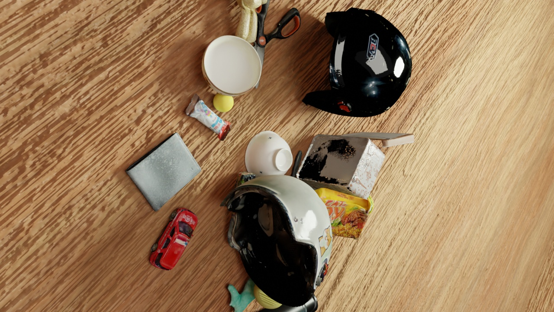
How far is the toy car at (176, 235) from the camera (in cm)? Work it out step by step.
Edge pixels: (191, 211), (157, 267)
True span ≈ 12.4 cm
Span in pixels = √((191 − 157)² + (267 − 211)²) = 66 px
Focal length ≈ 400 px
Depth = focal length × true span / span in pixels = 400 × 12.4 / 66 = 75.2 cm
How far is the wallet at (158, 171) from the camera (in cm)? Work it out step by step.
Edge pixels: (140, 191), (190, 152)
True span ≈ 11.8 cm
Span in pixels = √((190 − 140)² + (191 − 152)²) = 63 px
Depth = focal length × true span / span in pixels = 400 × 11.8 / 63 = 74.9 cm
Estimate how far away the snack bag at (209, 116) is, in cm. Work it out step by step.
Edge pixels: (189, 103), (228, 132)
True span ≈ 9.5 cm
Span in pixels = √((228 − 189)² + (132 − 103)²) = 49 px
Depth = focal length × true span / span in pixels = 400 × 9.5 / 49 = 77.6 cm
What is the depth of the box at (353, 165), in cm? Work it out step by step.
Edge pixels: (293, 175), (413, 137)
True span ≈ 30.6 cm
Span in pixels = √((413 − 293)² + (175 − 137)²) = 126 px
Depth = focal length × true span / span in pixels = 400 × 30.6 / 126 = 97.1 cm
